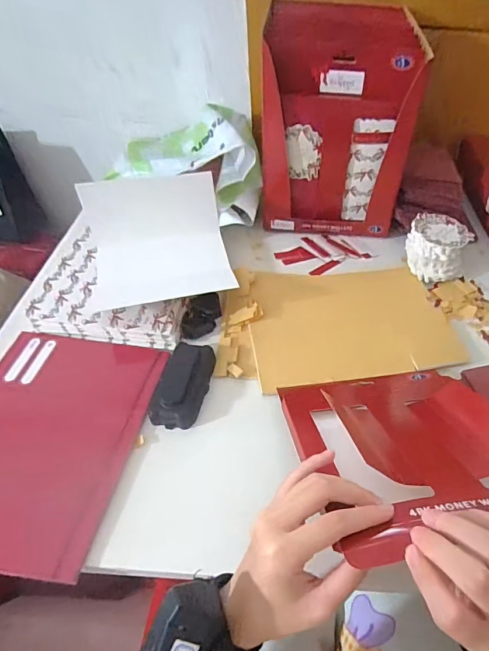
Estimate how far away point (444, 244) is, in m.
0.562
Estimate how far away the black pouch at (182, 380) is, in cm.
46.7
